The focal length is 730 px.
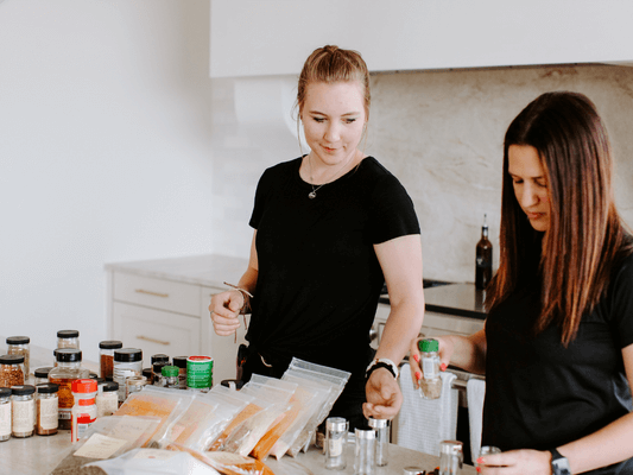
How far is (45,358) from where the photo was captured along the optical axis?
2163 millimetres

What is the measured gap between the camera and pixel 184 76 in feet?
13.1

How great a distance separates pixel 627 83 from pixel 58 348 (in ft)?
7.03

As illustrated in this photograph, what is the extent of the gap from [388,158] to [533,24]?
1.16 metres

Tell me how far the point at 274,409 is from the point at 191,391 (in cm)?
18

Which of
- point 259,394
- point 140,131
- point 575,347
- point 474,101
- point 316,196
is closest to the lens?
point 575,347

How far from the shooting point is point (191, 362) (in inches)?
62.3

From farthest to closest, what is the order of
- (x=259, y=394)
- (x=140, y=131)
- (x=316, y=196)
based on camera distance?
(x=140, y=131), (x=316, y=196), (x=259, y=394)

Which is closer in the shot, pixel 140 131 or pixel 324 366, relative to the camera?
pixel 324 366

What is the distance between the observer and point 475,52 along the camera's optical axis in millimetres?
2550

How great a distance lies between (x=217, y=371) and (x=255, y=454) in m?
2.16

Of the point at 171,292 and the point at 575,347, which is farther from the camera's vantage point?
the point at 171,292

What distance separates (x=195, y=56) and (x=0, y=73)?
1.11 m

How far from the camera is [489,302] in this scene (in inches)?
53.7

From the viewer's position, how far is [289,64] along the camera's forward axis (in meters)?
3.11

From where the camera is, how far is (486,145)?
3.10 m

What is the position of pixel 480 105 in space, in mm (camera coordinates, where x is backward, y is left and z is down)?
(-3102, -697, -563)

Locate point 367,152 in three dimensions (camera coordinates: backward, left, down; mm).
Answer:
(-3541, -247, -411)

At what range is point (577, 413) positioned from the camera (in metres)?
1.17

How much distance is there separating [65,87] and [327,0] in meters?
1.35

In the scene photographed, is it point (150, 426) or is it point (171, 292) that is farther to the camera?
point (171, 292)

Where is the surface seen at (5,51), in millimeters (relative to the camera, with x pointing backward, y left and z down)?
(-3220, 1354, -809)

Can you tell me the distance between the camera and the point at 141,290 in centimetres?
364
